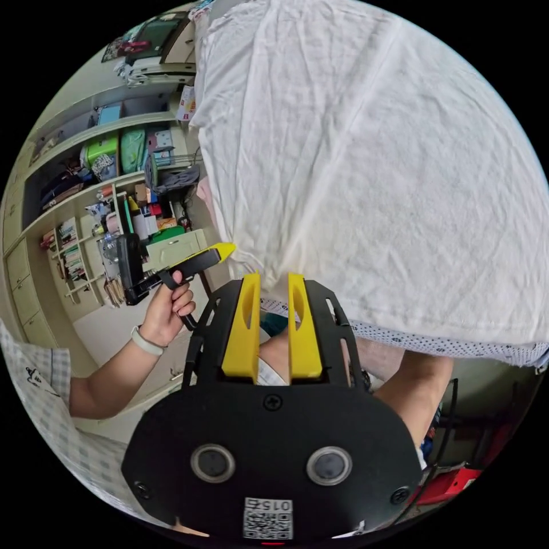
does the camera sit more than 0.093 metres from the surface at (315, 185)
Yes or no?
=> Yes.
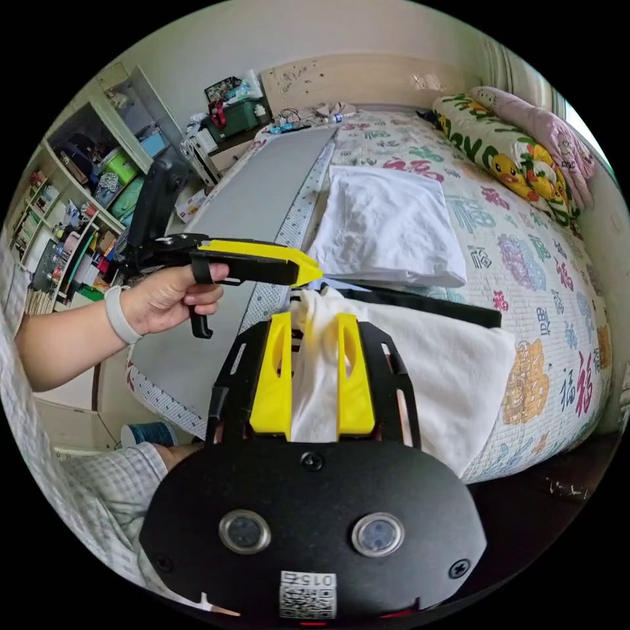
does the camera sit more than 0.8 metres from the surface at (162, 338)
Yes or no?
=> No.
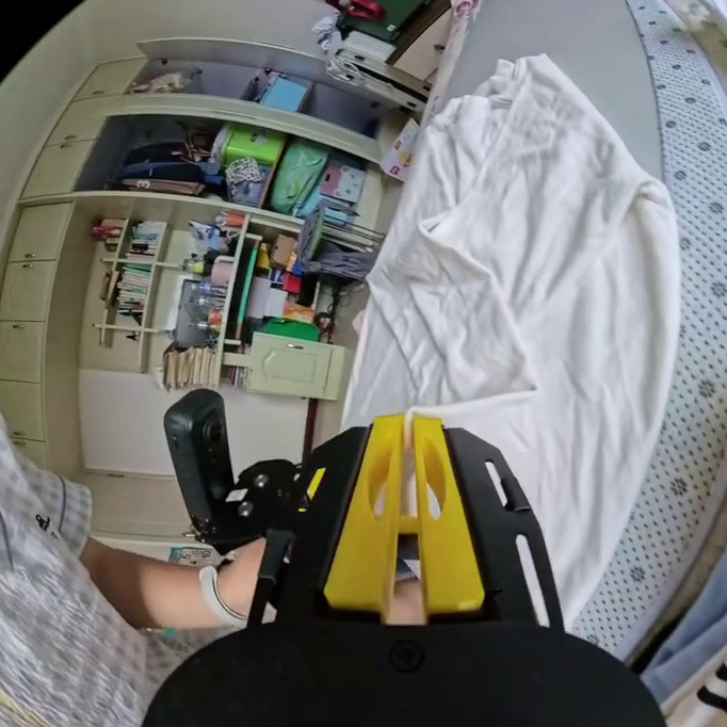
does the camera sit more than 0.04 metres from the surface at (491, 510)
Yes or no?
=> Yes.
